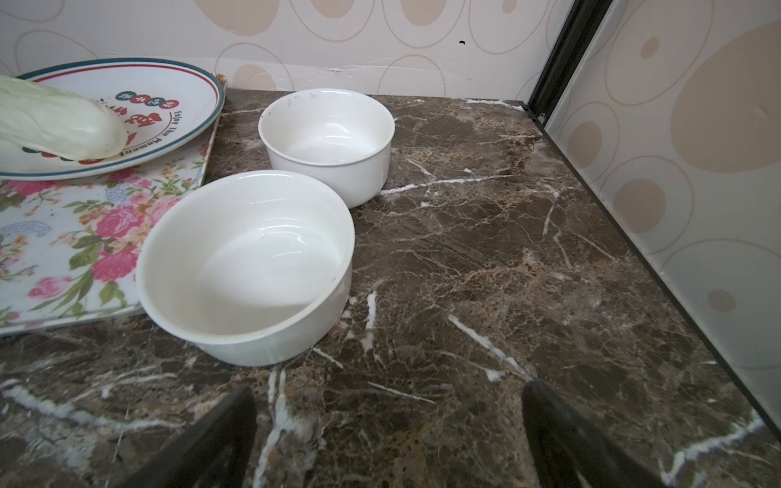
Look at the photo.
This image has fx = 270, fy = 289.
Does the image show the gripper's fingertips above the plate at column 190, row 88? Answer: No.
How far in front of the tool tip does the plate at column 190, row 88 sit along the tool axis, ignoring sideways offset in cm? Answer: That'd be 27.0 cm.
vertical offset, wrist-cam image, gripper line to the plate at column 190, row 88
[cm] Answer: Should be 9.5 cm up.
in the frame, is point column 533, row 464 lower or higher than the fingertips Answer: Point column 533, row 464 is lower in the frame.
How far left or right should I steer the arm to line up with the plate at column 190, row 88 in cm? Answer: Close to 21.8 cm left.
